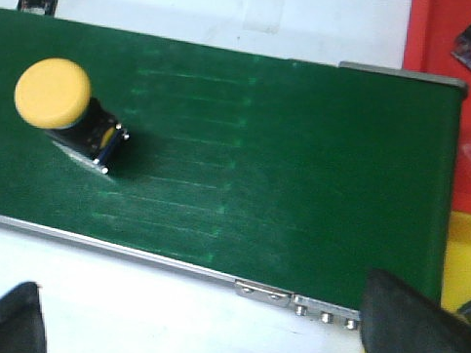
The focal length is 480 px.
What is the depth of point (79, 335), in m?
0.343
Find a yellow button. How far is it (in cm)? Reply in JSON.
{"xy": [52, 91], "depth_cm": 24.0}
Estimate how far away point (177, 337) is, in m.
0.336
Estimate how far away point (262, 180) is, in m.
0.292
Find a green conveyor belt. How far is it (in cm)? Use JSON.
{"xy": [293, 176], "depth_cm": 29.1}
